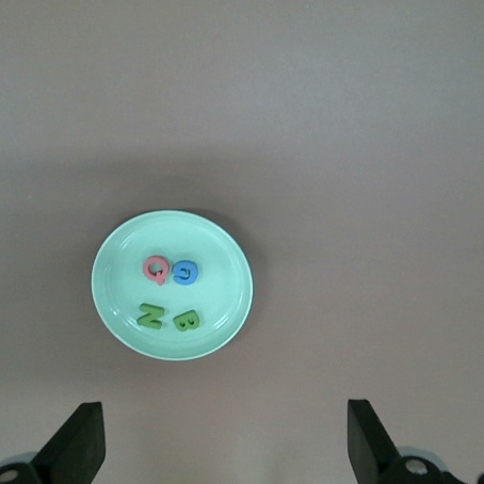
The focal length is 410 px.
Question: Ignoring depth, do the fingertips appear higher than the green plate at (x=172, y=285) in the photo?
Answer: no

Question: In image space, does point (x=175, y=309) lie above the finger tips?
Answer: yes

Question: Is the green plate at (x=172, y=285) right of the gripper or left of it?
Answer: left

